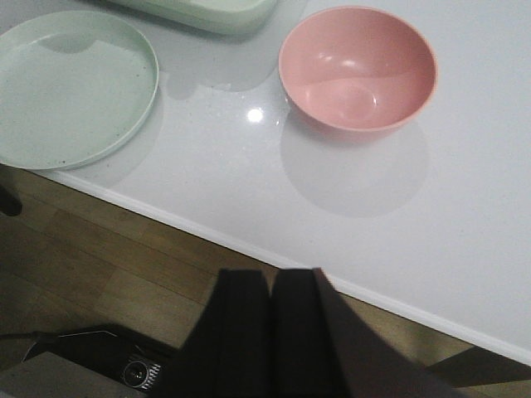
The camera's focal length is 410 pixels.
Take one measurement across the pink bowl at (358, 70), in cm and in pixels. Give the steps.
Real size ≈ 13.7 cm
Opposite edges: (279, 69), (436, 69)
Size in pixels = 436 - 279 = 157 px
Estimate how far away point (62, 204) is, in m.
1.182
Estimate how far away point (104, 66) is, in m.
0.416
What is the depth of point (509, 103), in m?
0.401
